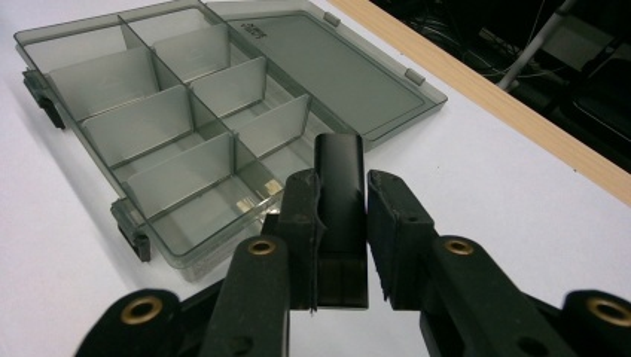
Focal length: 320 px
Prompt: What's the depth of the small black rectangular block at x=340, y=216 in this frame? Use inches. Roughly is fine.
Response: 3

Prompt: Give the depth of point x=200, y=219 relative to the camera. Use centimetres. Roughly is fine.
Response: 20

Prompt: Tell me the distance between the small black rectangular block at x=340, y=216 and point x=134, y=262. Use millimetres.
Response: 143

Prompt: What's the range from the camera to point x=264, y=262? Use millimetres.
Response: 63

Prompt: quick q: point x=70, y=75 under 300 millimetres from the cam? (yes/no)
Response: yes

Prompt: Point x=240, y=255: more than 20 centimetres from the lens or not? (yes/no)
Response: no

